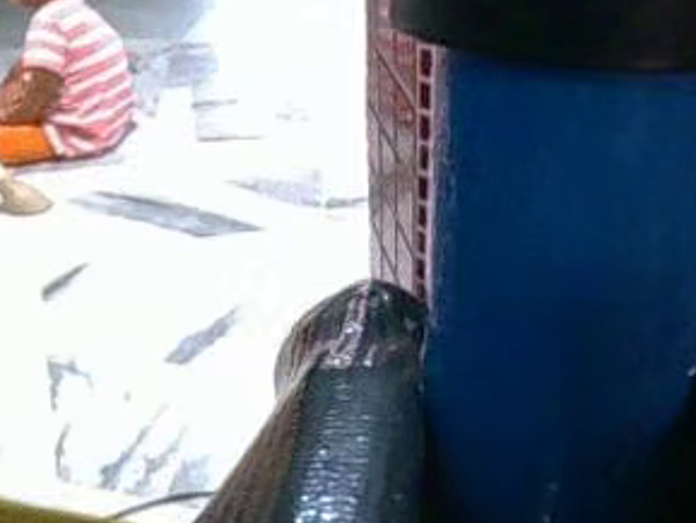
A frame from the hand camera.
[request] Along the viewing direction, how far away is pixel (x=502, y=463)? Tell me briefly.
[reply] Depth: 6.8 cm.
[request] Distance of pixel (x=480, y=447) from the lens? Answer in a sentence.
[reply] Its depth is about 6.8 cm.
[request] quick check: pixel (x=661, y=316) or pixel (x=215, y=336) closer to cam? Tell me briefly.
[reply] Looks like pixel (x=661, y=316).
